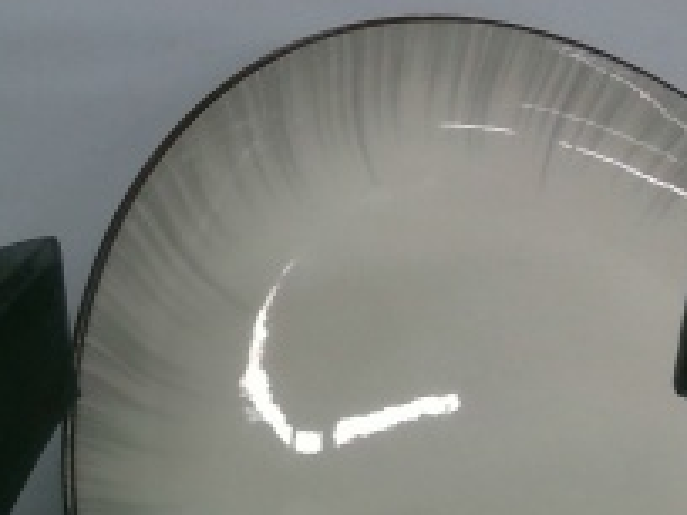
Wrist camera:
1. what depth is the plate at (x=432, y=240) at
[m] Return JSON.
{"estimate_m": 0.177}
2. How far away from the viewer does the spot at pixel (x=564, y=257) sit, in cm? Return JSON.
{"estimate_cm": 18.7}
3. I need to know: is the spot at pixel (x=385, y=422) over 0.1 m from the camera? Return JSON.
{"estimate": true}
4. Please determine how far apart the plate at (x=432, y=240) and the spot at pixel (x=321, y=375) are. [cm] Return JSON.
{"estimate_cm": 4.5}
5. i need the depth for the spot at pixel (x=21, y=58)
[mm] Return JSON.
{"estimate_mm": 168}
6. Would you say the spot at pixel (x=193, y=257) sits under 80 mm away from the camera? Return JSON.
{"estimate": false}
